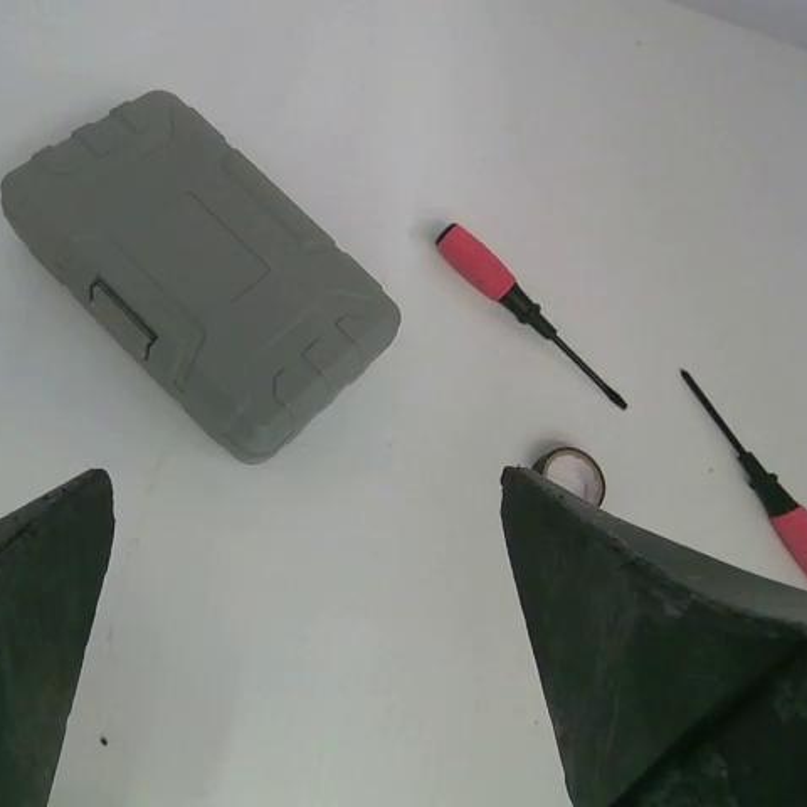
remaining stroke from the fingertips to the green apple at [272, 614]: Not visible
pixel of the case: [200, 273]
